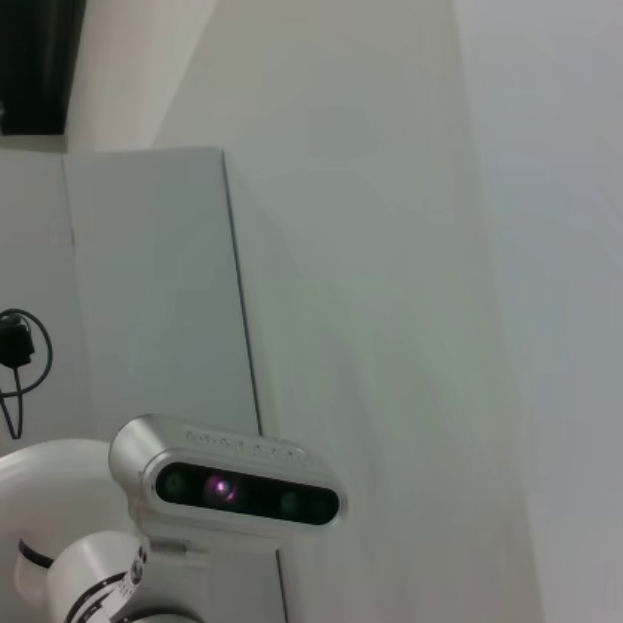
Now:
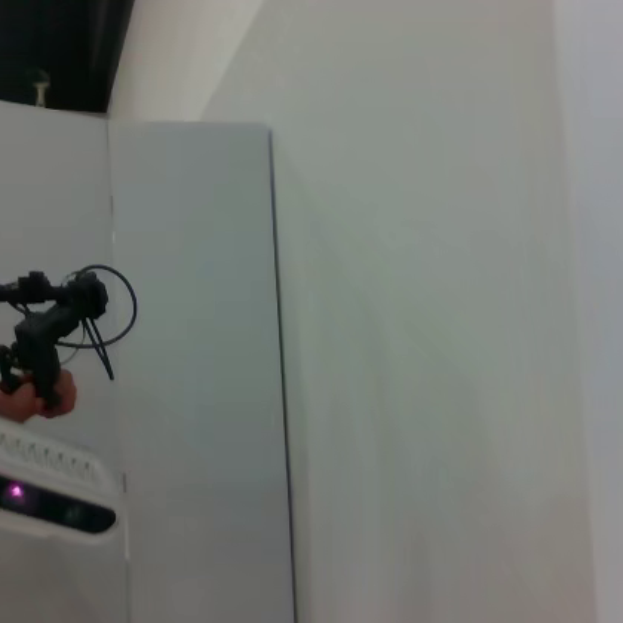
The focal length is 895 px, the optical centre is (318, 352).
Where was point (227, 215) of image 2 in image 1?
[186, 239]
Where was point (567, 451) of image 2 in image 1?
[514, 454]
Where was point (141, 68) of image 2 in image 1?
[93, 93]
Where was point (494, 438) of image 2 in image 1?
[449, 444]
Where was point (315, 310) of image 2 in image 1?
[276, 327]
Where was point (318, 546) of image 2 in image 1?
[296, 554]
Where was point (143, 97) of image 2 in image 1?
[97, 120]
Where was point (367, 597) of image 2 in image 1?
[345, 600]
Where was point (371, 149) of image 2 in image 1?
[317, 171]
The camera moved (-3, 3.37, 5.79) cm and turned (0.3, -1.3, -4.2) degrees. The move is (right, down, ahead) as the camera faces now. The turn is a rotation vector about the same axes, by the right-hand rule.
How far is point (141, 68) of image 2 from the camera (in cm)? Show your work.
In image 1: (93, 93)
Lens distortion: small
Corrected for the turn = (93, 93) rotated by (-0.3, 1.3, 4.2) degrees = (134, 84)
Shift in y = 84 - 68 = 16 px
Pixels from centre = 84 - 352 = -268 px
Depth = (focal length · move down - pixels from centre · move ahead) / shift = (895 · 3.37 - (-268) · 5.79) / 16 = (3016.15 - (-1551.72)) / 16 = 4567.87 / 16 = 285.5 cm
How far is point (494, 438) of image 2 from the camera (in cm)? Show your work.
In image 1: (449, 444)
Lens distortion: small
Corrected for the turn = (449, 444) rotated by (-0.3, 1.3, 4.2) degrees = (463, 459)
Shift in x = 463 - 494 = -31 px
Pixels from centre = 463 - 318 = 145 px
Depth = (focal length · move right - pixels from centre · move ahead) / shift = (895 · (-3) - 145 · 5.79) / (-31) = (-2685 - 839.55) / (-31) = -3524.55 / (-31) = 113.7 cm
